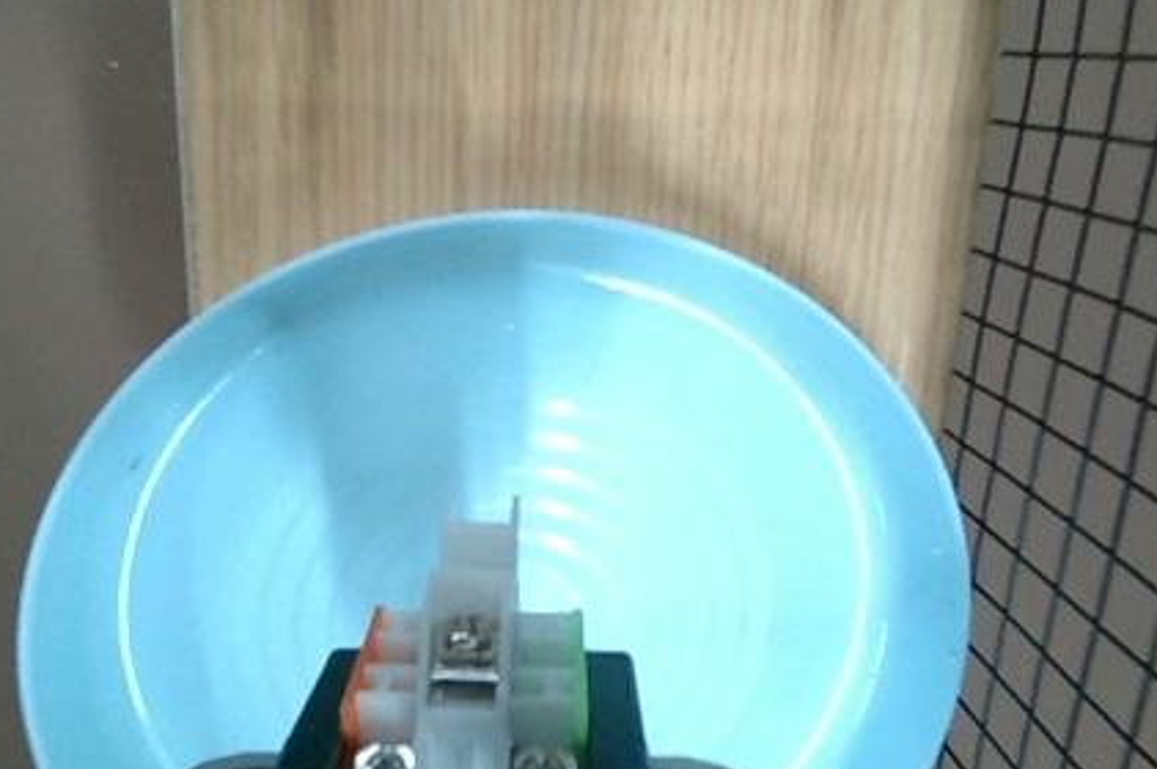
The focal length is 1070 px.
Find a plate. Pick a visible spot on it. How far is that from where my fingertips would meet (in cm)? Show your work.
Where the fingertips would meet: pixel (477, 752), depth ≈ 16.4 cm
Plate: pixel (721, 473), depth ≈ 21.4 cm
Ahead = object depth − fingertip depth = 21.4 − 16.4 = 5.0 cm
Right of the fingertips ≈ 4.6 cm
Down from the fingertips ≈ -3.7 cm
Total distance = √(ahead² + right² + down²) = √(5.0² + 4.6² + (-3.7)²) = 7.7 cm
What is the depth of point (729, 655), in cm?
22.8
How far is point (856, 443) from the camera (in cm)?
20.9
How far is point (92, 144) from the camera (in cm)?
33.9
